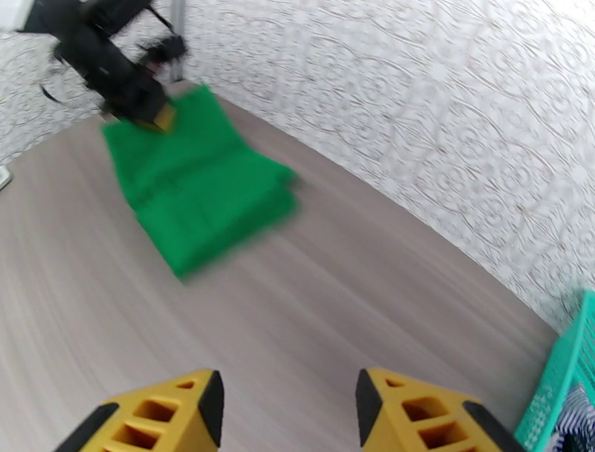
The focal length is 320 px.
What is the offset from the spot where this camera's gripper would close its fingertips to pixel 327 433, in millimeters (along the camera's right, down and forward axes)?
(27, 139, 151)

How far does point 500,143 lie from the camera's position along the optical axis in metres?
0.339

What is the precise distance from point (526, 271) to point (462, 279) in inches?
5.20

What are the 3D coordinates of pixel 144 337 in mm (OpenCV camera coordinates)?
(-151, 108, 270)

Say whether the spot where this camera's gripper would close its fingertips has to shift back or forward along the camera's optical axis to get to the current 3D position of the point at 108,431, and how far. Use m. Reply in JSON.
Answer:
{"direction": "back", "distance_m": 0.041}

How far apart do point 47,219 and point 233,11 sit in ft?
1.683

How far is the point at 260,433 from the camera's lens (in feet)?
0.759

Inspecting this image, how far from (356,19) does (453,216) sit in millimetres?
338

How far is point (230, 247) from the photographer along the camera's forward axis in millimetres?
364

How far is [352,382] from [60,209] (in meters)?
0.439

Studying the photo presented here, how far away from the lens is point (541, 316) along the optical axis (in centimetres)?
37.9

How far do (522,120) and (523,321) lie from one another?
29.1 cm

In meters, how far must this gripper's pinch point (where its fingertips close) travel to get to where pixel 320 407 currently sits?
0.206

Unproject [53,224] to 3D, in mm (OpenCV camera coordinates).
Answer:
(-337, -8, 329)

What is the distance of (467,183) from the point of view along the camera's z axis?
0.403m

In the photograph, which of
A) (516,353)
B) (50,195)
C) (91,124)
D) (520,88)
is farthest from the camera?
(91,124)

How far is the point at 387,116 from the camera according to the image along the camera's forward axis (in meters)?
0.438

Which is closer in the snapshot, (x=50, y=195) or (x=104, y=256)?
(x=104, y=256)

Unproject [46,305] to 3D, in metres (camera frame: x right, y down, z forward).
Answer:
(-0.286, 0.087, 0.257)

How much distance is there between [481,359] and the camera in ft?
1.021

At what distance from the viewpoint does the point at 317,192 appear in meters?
0.458

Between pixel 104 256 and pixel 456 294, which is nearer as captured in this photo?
pixel 104 256

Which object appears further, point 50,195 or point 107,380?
point 50,195

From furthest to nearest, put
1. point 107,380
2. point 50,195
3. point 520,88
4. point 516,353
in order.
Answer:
1. point 50,195
2. point 516,353
3. point 520,88
4. point 107,380

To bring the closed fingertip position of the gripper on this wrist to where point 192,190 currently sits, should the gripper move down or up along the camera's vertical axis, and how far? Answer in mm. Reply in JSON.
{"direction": "up", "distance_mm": 99}

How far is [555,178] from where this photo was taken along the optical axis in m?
0.298

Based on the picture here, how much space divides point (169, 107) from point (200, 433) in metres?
0.392
